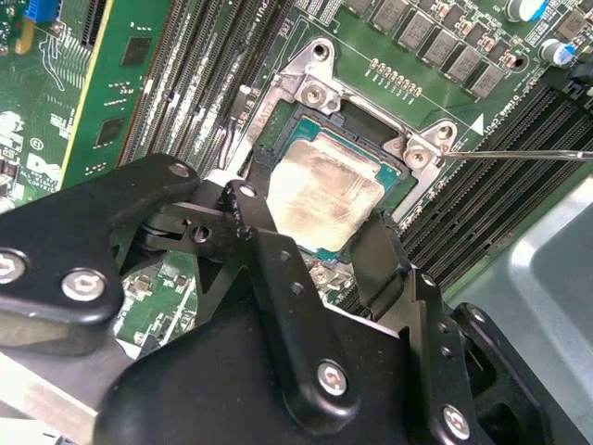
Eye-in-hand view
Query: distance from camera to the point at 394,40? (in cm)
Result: 12.4
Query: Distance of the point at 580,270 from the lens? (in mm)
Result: 140
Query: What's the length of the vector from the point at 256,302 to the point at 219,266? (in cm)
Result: 3.3
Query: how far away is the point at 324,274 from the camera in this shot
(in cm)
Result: 17.4
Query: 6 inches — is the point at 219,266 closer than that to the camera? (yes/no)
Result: yes
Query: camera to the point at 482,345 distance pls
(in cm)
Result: 10.2
